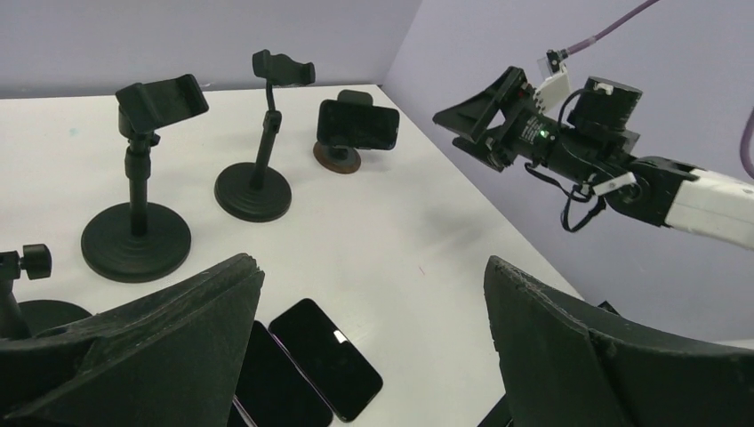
Would moving the gripper left in the camera's view bring it closer to the dark phone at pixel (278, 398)?
Yes.
If the robot's rightward approach in the camera view was meant to end in line with the dark phone, which error did it make, stopped short or overshot?
Overshot.
